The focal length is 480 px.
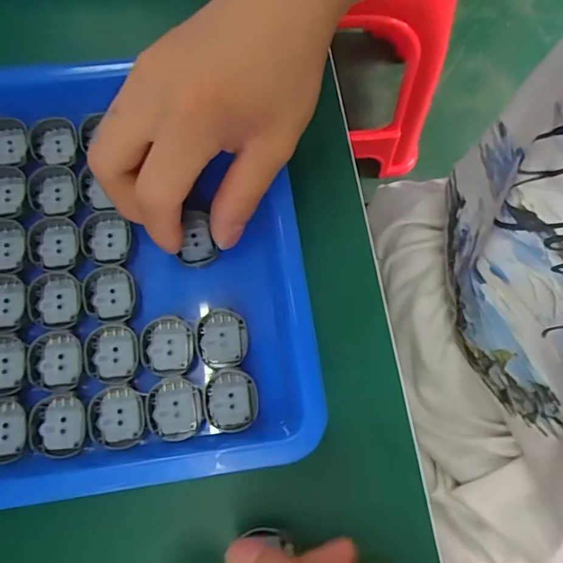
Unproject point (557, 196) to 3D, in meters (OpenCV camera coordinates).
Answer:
(0.131, -0.040, 0.228)

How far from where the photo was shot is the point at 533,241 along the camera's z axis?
243 millimetres

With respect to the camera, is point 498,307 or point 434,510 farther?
point 434,510

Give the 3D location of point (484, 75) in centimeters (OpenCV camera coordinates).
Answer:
(46.3, -47.0, 110.4)

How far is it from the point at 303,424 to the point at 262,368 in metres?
0.035

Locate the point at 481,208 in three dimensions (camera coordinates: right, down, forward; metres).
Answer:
(0.120, -0.044, 0.290)

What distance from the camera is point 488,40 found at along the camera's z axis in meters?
1.123

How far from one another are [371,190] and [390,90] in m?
0.263

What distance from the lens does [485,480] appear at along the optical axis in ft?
1.058

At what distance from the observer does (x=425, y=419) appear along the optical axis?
1.126 ft

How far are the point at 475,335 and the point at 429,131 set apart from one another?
0.851 meters

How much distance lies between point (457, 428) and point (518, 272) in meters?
0.129

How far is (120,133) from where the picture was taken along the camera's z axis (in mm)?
205

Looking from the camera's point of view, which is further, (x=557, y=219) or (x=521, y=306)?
(x=521, y=306)

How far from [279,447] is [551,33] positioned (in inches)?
50.45

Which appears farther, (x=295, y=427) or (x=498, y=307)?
(x=498, y=307)

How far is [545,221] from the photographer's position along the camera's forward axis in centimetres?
23.5

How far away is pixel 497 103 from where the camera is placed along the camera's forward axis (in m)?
1.044

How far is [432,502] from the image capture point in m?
0.347

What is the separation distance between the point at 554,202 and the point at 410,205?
6.45 inches

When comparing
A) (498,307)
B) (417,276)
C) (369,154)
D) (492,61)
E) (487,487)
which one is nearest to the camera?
(498,307)

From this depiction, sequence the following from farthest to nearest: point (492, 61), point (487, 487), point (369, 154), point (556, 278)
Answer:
1. point (492, 61)
2. point (369, 154)
3. point (487, 487)
4. point (556, 278)

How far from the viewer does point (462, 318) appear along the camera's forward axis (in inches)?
11.77
